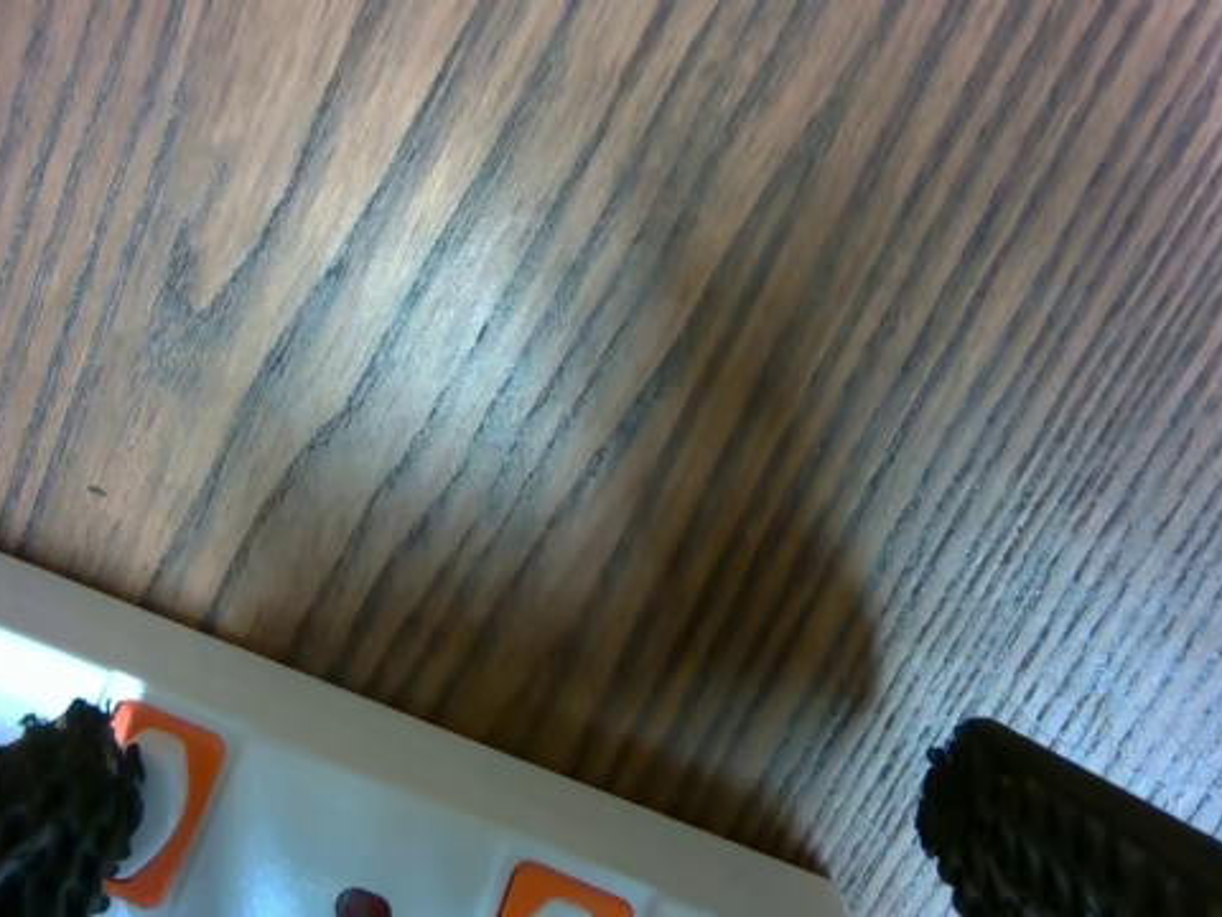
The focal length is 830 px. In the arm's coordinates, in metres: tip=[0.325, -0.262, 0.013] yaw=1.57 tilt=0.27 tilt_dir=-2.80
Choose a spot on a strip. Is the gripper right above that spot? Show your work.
Strip: pixel (329, 767)
Going straight down, the gripper lands at: (561, 675)
Gap right in the image ≈ -0.028 m
Gap up in the image ≈ -0.005 m
Image right, in the arm's axes = (cos(yaw), sin(yaw)) = (cos(1.57), sin(1.57)) = (0.001, 1.000)
Image up, in the arm's axes = (-sin(yaw), cos(yaw)) = (-1.000, 0.001)
Move = gap right × image right + gap up × image up = -0.028 × (0.001, 1.000) + (-0.005) × (-1.000, 0.001) = (0.005, -0.028) m
New position = tip + move = (0.325, -0.262) + (0.005, -0.028) = (0.330, -0.290) m
Distance to move = √(0.005² + (-0.028)²) = 0.028 m
Lined up (within 0.02 m)? 0.028 ≥ 0.02, so no
